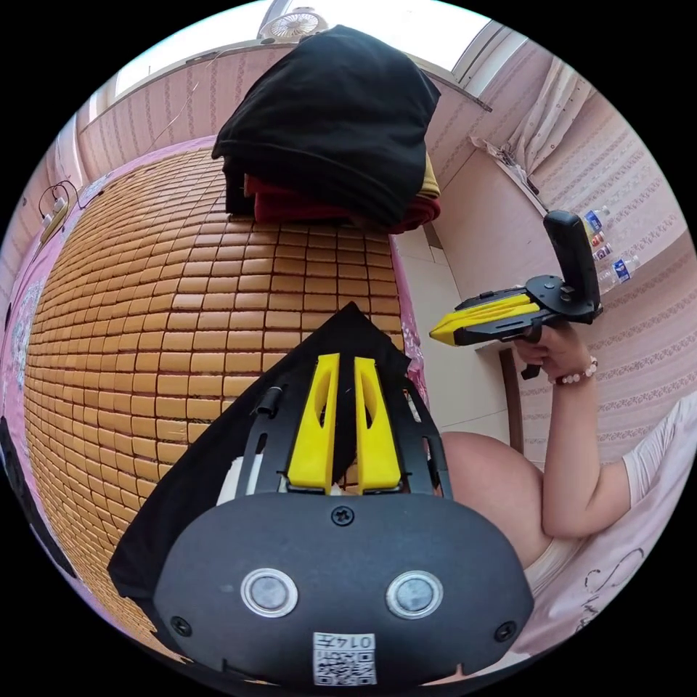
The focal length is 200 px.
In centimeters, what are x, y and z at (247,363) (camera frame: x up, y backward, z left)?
(-1.0, -24.2, 13.4)

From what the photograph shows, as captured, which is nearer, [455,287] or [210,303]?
[210,303]

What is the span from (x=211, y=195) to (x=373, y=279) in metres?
0.40

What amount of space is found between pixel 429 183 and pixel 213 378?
1.358 feet

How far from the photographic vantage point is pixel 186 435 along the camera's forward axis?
0.20m

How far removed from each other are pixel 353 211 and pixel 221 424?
1.062ft

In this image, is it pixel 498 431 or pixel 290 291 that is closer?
pixel 290 291

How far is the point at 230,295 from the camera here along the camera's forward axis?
0.26 meters

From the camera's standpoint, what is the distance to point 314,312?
0.28m

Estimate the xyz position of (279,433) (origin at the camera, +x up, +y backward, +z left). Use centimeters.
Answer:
(-3.0, -7.3, 2.8)

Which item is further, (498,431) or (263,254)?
(498,431)

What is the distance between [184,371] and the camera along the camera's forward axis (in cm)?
21.6

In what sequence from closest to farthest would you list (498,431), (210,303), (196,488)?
(196,488) → (210,303) → (498,431)

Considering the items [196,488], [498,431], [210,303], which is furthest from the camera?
[498,431]

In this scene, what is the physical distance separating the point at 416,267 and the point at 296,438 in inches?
60.68

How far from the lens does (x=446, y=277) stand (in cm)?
141.6

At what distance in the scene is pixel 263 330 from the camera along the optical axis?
26.0 cm

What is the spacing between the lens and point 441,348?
3.872ft

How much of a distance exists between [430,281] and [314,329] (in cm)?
134.8

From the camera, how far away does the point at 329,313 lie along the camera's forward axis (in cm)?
29.0

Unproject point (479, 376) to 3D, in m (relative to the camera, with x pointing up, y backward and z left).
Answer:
(-0.140, -1.218, -0.864)

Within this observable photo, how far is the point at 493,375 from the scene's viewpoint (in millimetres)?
1253

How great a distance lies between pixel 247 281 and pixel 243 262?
38mm
